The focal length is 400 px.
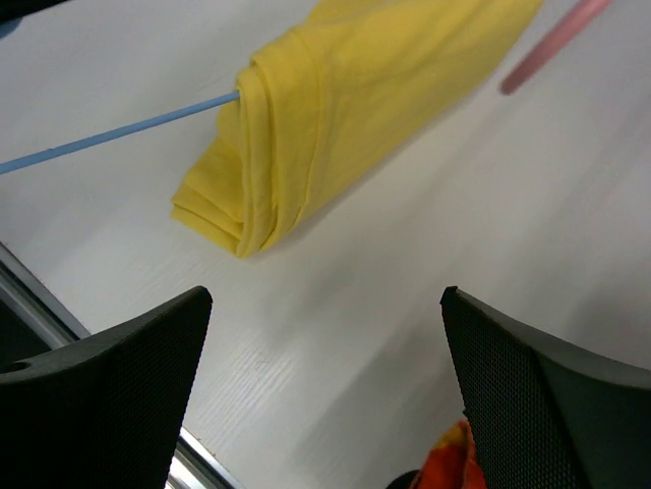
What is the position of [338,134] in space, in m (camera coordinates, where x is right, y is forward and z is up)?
(0.005, 0.247, 0.070)

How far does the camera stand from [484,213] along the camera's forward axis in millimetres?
381

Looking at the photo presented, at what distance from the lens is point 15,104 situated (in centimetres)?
37.9

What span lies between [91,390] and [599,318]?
1.377ft

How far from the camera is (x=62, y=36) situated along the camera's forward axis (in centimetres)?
39.4

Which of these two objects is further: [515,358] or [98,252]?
[98,252]

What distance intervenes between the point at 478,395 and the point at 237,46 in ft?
1.32

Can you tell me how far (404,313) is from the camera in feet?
1.18

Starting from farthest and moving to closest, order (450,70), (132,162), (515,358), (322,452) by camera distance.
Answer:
(132,162), (322,452), (450,70), (515,358)

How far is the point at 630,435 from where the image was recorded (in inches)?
2.27

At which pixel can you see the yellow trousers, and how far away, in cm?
(335, 111), 22.6 cm

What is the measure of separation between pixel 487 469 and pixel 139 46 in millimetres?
454

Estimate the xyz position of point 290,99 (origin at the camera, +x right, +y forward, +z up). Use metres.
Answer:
(-0.020, 0.200, 0.074)

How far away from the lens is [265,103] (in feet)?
0.65

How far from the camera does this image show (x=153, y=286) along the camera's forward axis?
1.161 ft

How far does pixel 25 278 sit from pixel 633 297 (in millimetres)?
560

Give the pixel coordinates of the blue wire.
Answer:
(112, 133)

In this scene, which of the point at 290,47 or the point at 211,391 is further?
the point at 211,391

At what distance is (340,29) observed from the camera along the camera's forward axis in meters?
0.20
